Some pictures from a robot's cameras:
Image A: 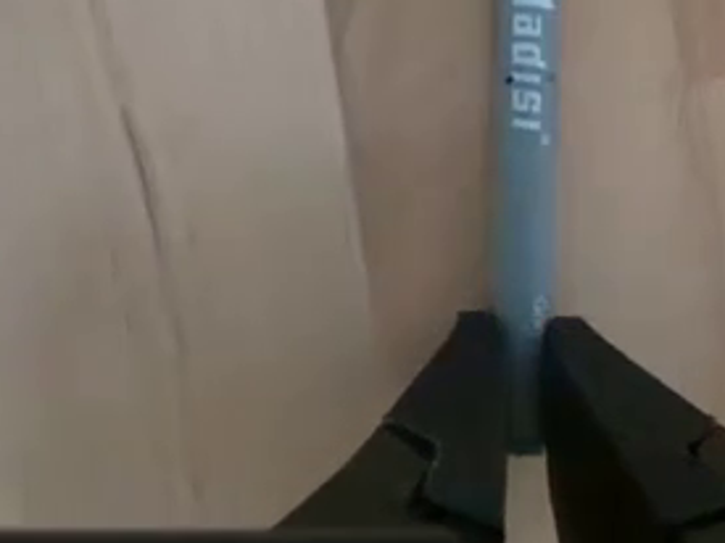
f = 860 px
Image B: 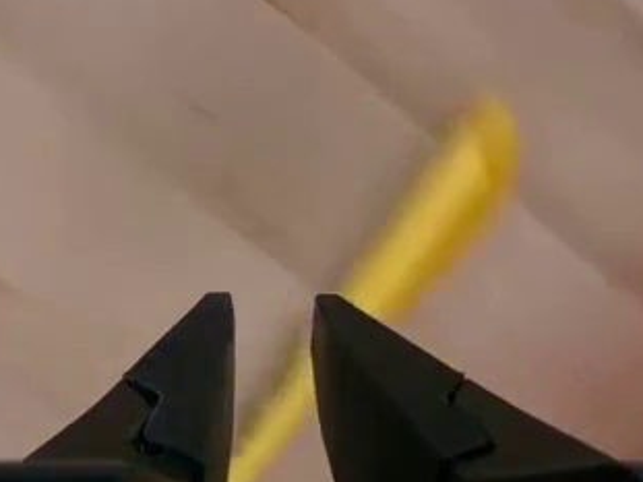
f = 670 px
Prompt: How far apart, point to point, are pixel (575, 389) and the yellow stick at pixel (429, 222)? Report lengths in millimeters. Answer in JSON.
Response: {"result_mm": 58}

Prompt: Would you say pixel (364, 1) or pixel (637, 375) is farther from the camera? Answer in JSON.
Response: {"result": "pixel (637, 375)"}

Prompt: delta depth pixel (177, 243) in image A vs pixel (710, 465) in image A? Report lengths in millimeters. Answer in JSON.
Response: {"result_mm": 36}

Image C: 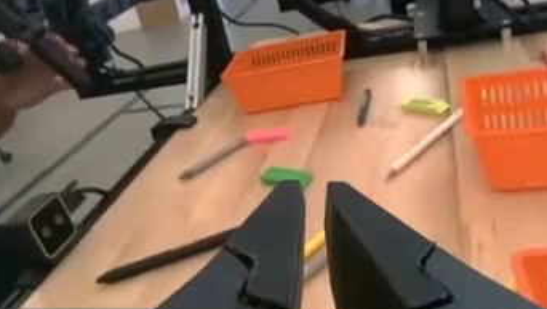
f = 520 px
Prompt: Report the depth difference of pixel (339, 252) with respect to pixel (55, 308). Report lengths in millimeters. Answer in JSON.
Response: {"result_mm": -305}

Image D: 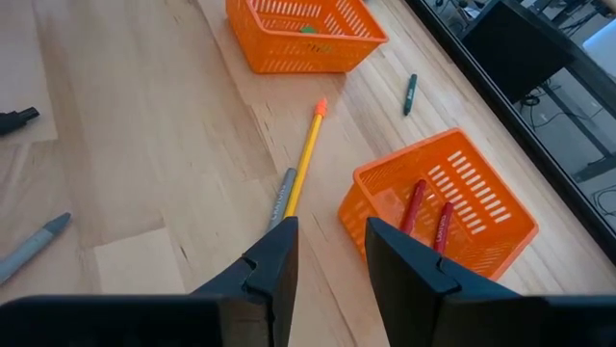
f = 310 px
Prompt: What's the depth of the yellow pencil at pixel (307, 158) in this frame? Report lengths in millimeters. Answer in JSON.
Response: {"result_mm": 272}

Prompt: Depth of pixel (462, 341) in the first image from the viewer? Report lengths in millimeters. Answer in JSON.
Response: {"result_mm": 98}

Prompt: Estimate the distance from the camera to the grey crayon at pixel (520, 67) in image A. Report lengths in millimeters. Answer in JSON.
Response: {"result_mm": 100}

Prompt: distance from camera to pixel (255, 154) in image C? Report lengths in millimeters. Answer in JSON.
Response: {"result_mm": 553}

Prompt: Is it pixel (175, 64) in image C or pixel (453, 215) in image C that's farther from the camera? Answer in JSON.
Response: {"result": "pixel (175, 64) in image C"}

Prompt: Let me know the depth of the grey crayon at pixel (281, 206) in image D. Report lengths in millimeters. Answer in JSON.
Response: {"result_mm": 239}

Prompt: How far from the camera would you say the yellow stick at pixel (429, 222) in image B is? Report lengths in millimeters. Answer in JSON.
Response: {"result_mm": 154}

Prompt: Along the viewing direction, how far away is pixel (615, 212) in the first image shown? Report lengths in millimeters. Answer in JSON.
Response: {"result_mm": 105}

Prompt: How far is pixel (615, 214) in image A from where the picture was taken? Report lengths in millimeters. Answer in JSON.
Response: {"result_mm": 105}

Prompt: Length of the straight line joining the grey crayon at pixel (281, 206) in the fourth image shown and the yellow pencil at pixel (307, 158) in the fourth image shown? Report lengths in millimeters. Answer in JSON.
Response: {"result_mm": 54}

